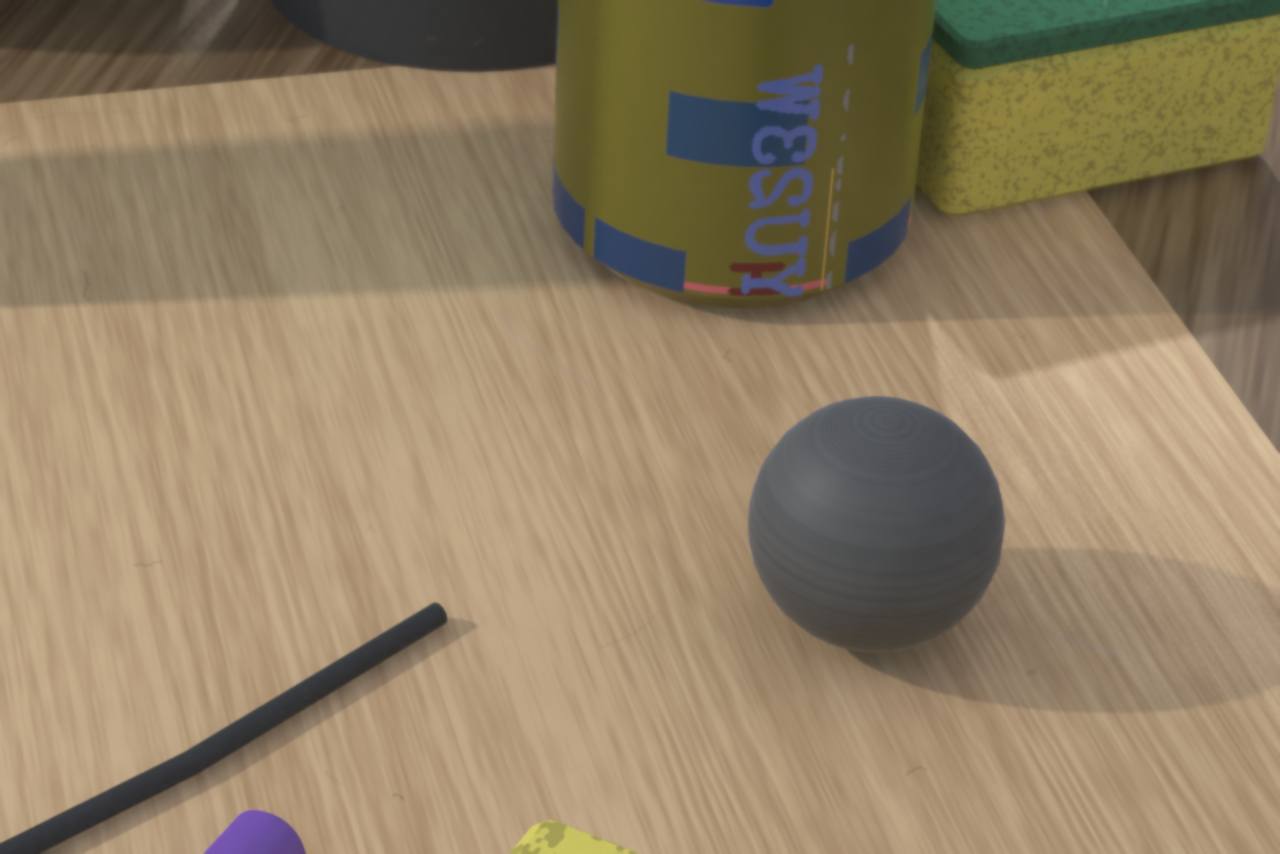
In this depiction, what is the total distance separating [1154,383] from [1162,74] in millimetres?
73

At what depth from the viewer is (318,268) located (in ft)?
1.833

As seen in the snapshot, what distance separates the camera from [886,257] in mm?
558

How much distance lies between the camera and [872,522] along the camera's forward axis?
450 millimetres

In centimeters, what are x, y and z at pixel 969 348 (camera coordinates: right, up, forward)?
(6.0, 1.4, 54.6)

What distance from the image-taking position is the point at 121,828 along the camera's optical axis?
437 mm

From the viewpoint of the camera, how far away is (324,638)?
0.473 meters

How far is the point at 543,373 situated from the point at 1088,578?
10.5 cm

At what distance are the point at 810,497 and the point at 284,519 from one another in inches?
3.72

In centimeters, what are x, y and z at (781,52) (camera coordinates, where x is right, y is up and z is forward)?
(2.4, 6.4, 51.6)

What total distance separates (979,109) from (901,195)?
0.027 meters

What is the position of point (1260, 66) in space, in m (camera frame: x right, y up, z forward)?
(0.121, 0.070, 0.590)

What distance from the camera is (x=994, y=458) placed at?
519mm

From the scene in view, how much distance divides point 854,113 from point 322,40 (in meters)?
0.145

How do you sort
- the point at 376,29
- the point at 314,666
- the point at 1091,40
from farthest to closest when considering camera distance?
the point at 376,29 > the point at 1091,40 > the point at 314,666

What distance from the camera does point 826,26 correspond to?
1.691 ft

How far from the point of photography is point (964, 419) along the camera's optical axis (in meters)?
0.528

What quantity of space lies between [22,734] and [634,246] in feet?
0.500

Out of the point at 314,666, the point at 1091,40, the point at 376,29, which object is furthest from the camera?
the point at 376,29

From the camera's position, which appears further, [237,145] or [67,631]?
[237,145]

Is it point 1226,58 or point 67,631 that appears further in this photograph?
point 1226,58

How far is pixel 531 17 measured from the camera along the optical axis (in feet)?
2.021

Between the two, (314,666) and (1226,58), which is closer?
(314,666)
